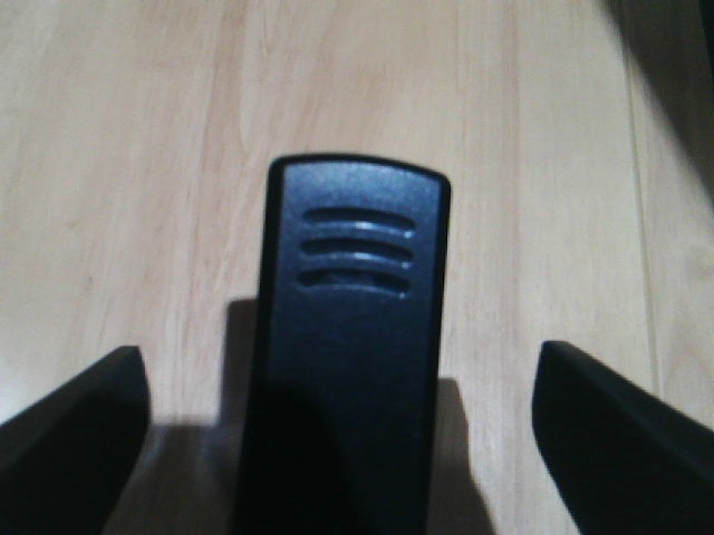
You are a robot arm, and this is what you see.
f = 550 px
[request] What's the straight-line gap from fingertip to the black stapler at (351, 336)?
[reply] 38 mm
